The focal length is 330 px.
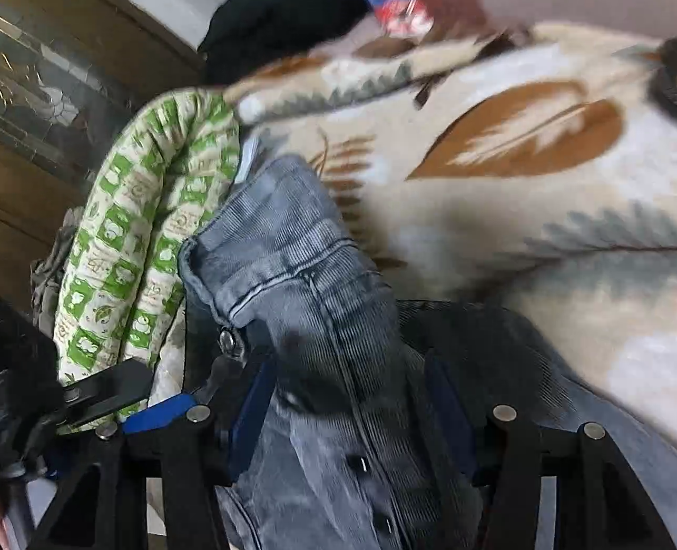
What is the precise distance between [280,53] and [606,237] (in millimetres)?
428

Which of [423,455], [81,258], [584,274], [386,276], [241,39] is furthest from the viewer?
[241,39]

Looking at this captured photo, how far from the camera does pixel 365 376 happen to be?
4.94 inches

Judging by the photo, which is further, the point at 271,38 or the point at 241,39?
the point at 241,39

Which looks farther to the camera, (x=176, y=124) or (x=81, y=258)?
(x=176, y=124)

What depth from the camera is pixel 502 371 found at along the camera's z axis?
12.9 centimetres

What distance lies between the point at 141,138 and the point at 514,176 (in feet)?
1.188

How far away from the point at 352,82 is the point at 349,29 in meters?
0.140

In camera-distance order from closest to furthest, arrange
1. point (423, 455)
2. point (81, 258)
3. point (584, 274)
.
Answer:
1. point (423, 455)
2. point (584, 274)
3. point (81, 258)

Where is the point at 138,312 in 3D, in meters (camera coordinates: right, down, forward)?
(-0.238, 0.046, 0.329)

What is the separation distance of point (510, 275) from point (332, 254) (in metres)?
0.102

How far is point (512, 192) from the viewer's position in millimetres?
174

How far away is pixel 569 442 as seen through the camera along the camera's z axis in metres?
0.061

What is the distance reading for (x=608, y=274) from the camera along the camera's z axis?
5.02 inches

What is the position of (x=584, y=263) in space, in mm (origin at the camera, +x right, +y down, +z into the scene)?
(133, -6, 138)

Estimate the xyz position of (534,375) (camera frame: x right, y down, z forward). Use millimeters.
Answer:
(91, 47, 125)

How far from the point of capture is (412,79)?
10.10 inches

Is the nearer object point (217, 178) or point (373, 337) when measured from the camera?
point (373, 337)

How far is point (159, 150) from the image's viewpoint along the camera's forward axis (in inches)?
12.37

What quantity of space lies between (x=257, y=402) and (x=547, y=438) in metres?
0.085

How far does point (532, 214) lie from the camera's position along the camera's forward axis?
16.4 cm

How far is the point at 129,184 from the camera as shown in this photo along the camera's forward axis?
0.959 feet

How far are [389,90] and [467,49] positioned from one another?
0.289 feet
